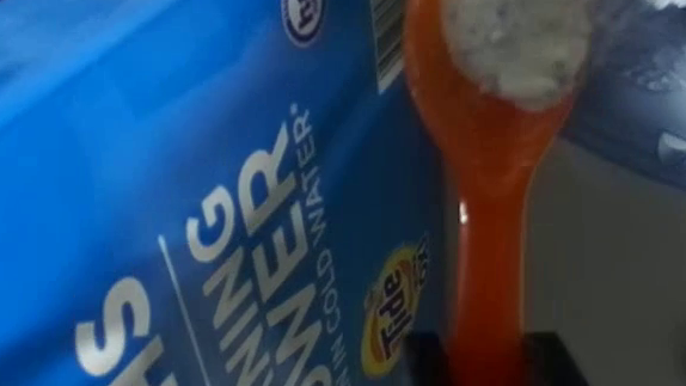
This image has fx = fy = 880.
distance the orange spoon near column 491, row 225 to point column 369, row 241 (mm) ... 107
point column 363, row 341 or point column 485, row 286 in front ... point column 485, row 286
the orange spoon near column 491, row 225 depth (from camera) (mm) ... 160
shallower of point column 553, row 68 and point column 345, row 122 ... point column 553, row 68
